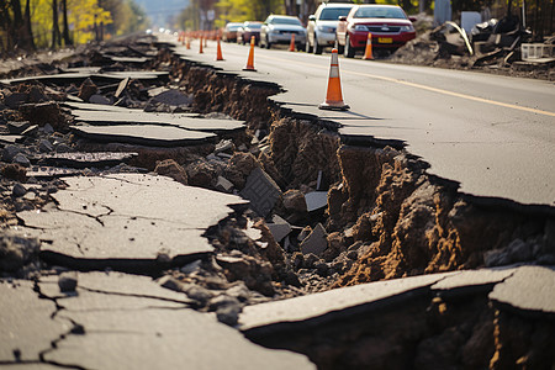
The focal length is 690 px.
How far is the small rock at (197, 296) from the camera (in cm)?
342.9
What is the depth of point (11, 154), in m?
6.777
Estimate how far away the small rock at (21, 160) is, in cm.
655.3
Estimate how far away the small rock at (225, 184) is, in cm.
683.2
